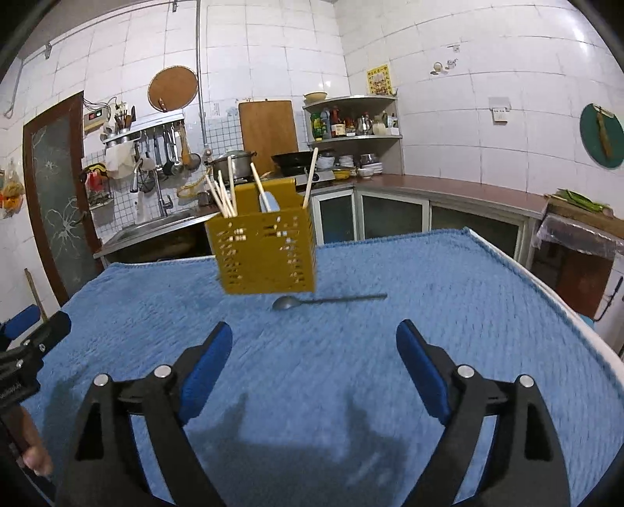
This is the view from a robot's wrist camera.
- Taking 70 cm as the threshold, is the point at [284, 68] beyond it from the camera?
= yes
- In this picture, how far from the camera is the point at [152, 123], in cm? Number only.
= 111.6
- Identify the one closer to the camera: the point at [364, 428] or the point at [171, 406].
= point at [171, 406]
- What distance is there between the point at [405, 440] and the point at [171, 406], in cm? Number only.
= 17.6
